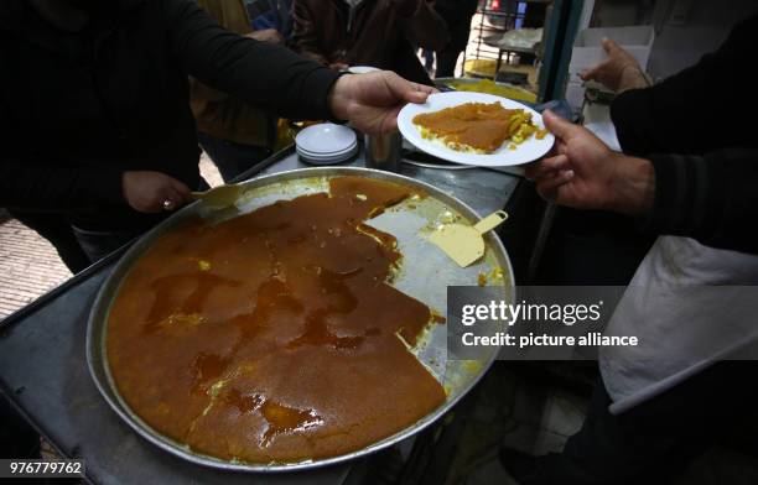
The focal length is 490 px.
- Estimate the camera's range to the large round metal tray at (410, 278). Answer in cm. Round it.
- Roughly 81 centimetres from the viewpoint.
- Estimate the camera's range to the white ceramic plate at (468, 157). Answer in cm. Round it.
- Roughly 80 centimetres from the viewpoint.
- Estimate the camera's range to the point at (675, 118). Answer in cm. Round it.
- Roughly 77 centimetres from the viewpoint.
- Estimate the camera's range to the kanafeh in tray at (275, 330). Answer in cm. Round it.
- Roughly 73 centimetres from the viewpoint.
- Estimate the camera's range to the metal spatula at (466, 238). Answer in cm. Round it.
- Roughly 86 centimetres from the viewpoint.
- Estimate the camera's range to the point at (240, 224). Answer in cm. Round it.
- Roughly 91 centimetres from the viewpoint.
